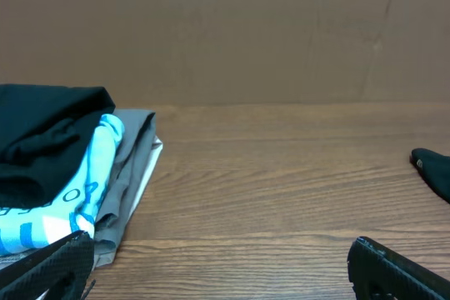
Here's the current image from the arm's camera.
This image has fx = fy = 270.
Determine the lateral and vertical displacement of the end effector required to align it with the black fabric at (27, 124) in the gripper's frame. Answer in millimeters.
left 198 millimeters / down 23 millimeters
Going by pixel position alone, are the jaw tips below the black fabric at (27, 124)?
yes
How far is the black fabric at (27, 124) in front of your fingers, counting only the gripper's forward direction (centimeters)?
18.3 centimeters
